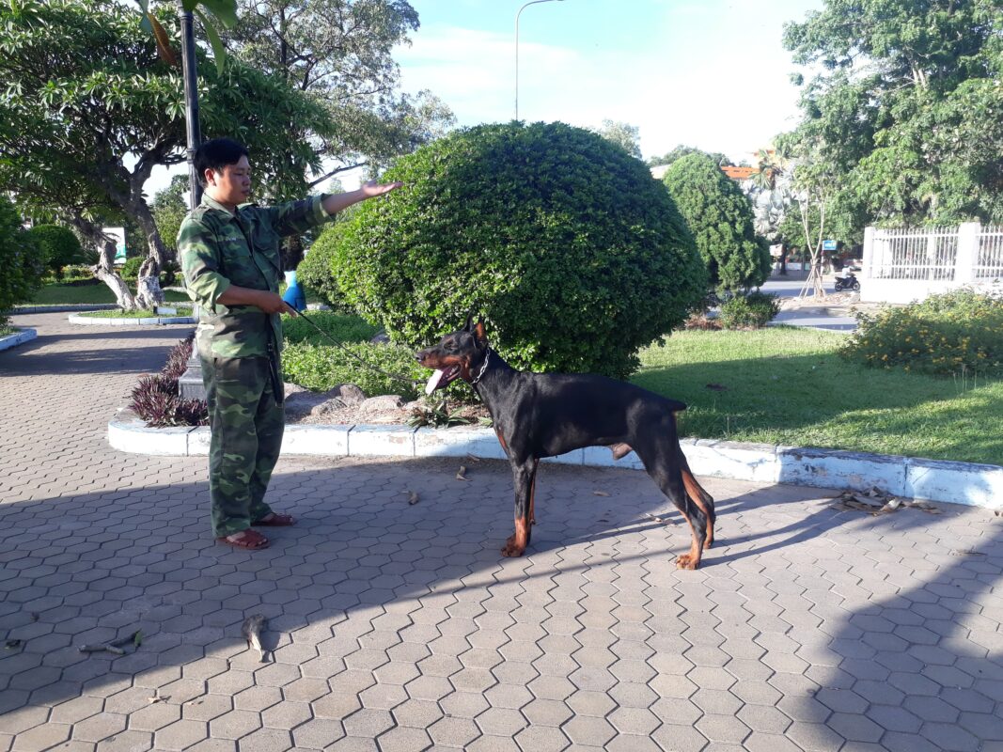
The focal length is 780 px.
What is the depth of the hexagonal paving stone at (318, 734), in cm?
197.3
